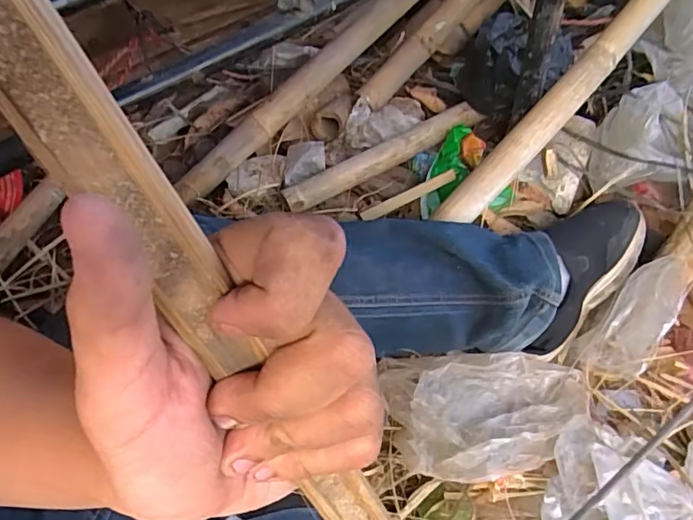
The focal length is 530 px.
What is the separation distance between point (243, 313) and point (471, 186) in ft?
1.868

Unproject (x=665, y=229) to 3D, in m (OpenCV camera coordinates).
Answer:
(0.444, -0.043, 0.733)

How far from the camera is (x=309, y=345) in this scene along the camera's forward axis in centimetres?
13.2

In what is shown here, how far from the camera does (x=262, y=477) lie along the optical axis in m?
0.164

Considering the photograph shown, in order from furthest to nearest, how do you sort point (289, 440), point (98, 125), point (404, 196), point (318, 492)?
1. point (404, 196)
2. point (318, 492)
3. point (289, 440)
4. point (98, 125)

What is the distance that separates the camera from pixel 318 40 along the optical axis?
96.7 cm

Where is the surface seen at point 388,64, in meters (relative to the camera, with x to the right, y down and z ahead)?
(0.069, -0.319, 0.861)

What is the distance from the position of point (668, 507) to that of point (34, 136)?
0.577m

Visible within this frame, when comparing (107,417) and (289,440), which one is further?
(289,440)

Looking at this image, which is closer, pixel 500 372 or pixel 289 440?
pixel 289 440

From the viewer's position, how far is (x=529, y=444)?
0.510 metres

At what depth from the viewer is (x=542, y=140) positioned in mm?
667

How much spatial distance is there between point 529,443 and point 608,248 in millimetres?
272

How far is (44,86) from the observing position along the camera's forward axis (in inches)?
3.91

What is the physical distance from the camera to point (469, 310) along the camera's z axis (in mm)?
574

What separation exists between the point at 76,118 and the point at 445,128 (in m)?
0.739

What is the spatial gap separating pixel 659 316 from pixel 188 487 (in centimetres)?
56.3

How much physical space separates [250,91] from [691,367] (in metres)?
0.765

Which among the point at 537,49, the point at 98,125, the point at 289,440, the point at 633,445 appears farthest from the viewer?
the point at 537,49

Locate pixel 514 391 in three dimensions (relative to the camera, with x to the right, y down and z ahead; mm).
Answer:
(183, 143, 574)

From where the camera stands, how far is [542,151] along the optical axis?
697 millimetres

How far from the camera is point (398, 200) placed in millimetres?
771

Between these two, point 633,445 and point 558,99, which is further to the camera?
point 558,99
